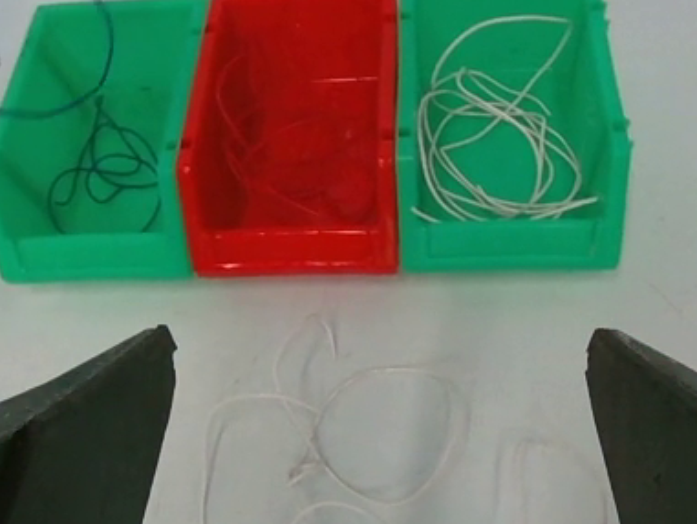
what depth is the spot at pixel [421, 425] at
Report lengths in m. Around 0.39 m.
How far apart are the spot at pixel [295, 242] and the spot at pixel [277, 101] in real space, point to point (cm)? My estimate is 14 cm.
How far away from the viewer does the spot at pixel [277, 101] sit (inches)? 20 in, roughly.
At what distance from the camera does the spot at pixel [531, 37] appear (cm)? About 45 cm from the camera.
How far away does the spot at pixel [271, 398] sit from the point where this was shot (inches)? About 16 in.
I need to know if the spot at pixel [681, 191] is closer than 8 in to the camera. No
